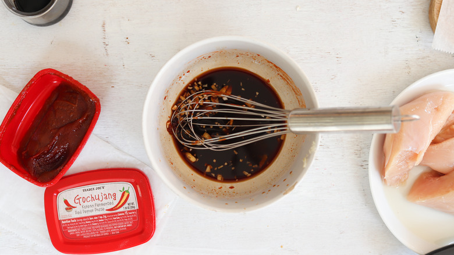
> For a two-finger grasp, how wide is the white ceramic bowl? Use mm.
I'd put it at 169 mm.
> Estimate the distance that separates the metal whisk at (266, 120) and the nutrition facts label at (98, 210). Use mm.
Estimated: 208 mm.
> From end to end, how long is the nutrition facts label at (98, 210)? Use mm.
86 mm.
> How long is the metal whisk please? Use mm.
Somewhere around 251 mm.
